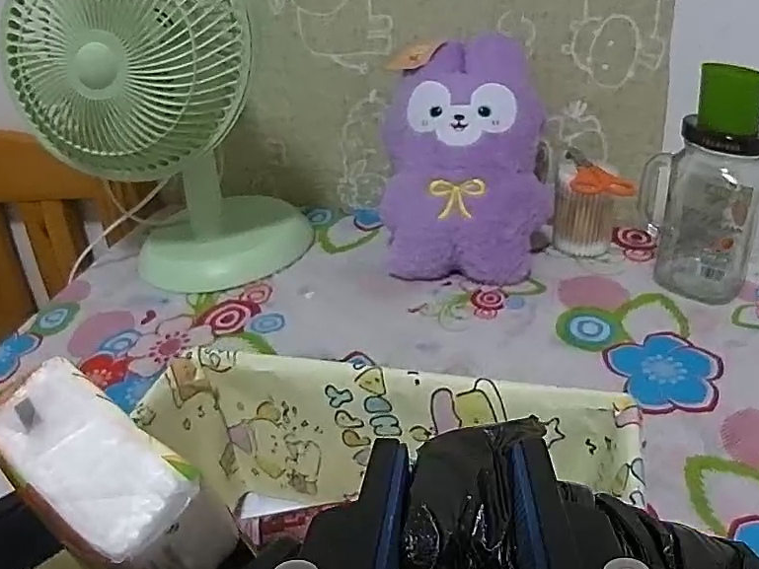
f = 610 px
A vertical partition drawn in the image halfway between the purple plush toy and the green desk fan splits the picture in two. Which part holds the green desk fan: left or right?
Left.
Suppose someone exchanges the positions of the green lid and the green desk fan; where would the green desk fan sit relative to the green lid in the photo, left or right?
Right.
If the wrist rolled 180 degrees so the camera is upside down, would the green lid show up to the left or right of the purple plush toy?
Left.
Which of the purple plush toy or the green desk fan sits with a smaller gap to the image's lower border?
The purple plush toy.
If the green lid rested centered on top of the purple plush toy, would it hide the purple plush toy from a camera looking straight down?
No.
